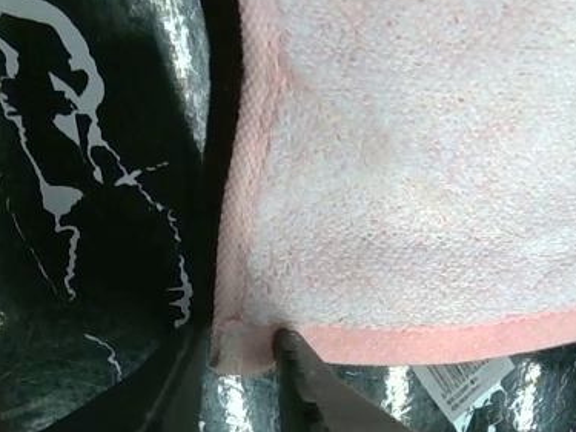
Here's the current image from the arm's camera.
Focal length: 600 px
lateral correction for the white label ... 71 mm right
the white label forward offset from the fingertips along the gripper's pointing direction ... 15 mm
the pink towel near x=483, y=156 lateral offset from jaws ... 58 mm right
